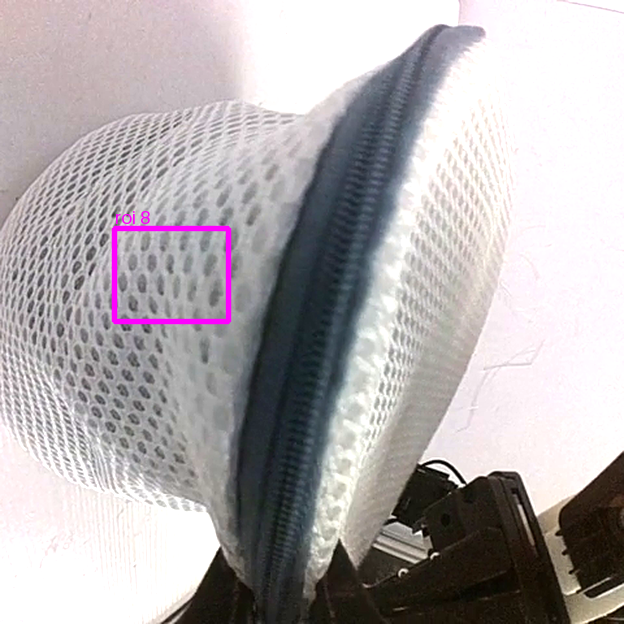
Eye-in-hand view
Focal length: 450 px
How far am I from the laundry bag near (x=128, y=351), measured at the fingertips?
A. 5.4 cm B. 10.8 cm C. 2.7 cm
A
